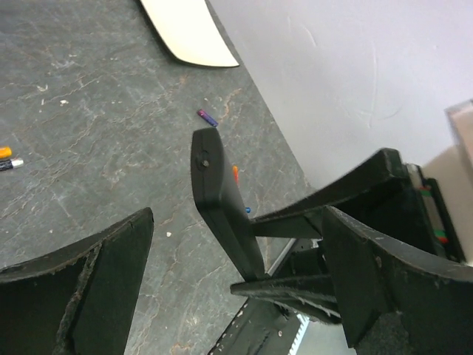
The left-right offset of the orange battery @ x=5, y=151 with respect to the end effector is 217 millimetres to the left.
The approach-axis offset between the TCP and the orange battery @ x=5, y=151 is 112 millimetres.
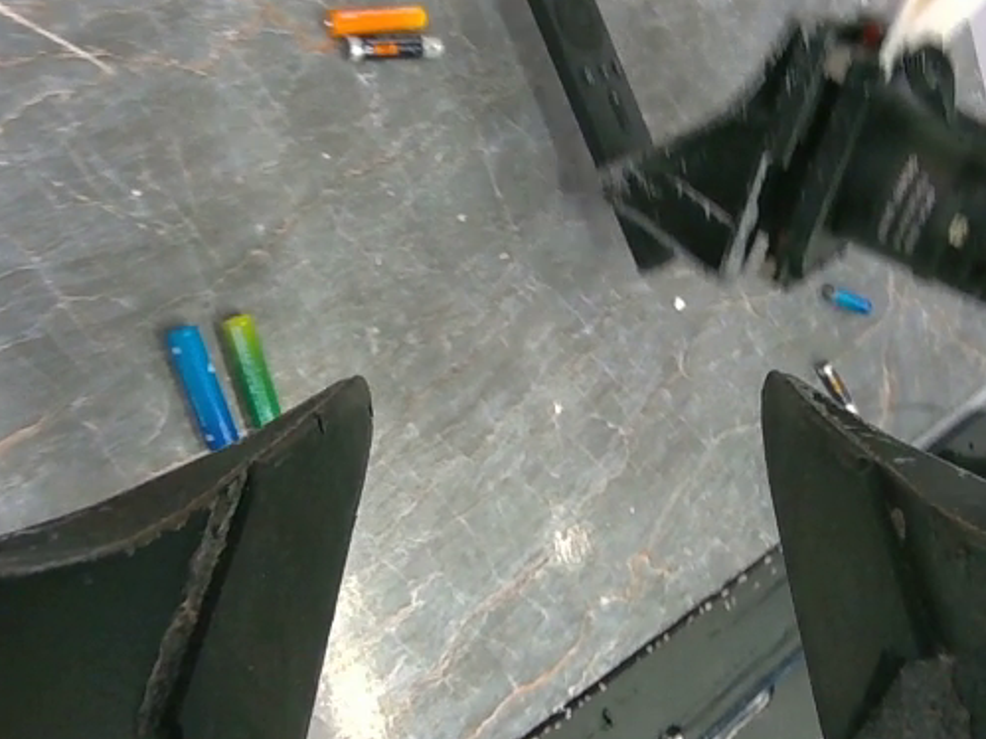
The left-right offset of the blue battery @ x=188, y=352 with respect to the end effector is 124 millimetres to the left.
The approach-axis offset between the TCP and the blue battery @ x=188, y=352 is 68 millimetres.
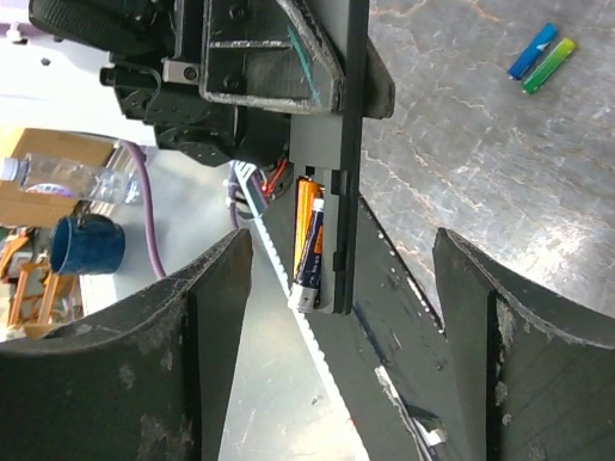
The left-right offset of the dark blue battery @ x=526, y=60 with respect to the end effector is 131 millimetres to the right.
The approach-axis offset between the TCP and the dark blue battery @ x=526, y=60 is 192 millimetres.
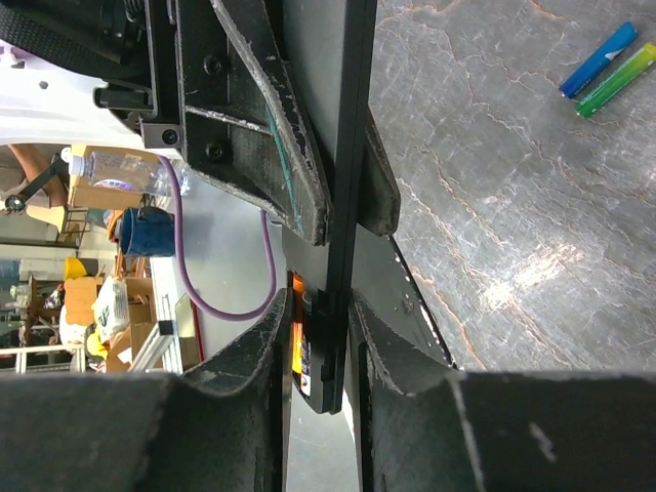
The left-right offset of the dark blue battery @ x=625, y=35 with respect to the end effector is 165 millimetres to the right.
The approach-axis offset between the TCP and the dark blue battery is 141 millimetres.
